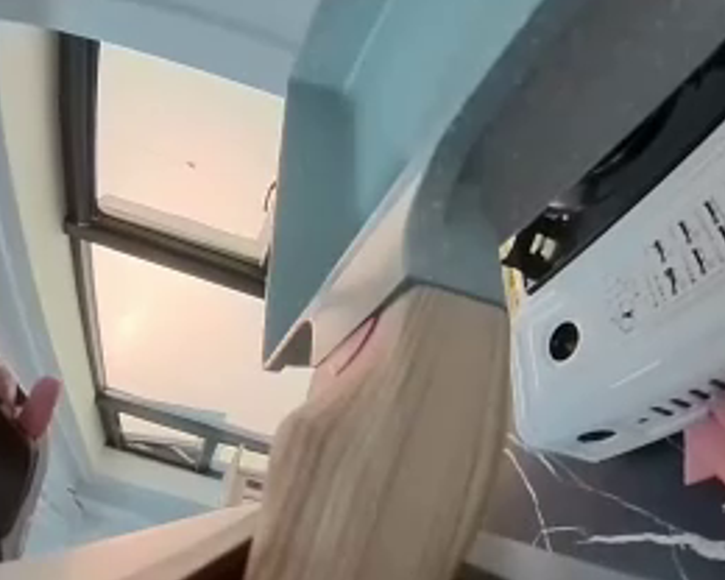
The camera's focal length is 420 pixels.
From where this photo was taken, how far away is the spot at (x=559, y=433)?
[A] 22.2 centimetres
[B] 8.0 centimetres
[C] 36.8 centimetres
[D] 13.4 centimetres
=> A
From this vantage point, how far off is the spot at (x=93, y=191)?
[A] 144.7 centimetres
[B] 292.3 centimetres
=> A
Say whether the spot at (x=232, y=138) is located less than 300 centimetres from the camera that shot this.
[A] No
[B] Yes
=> B
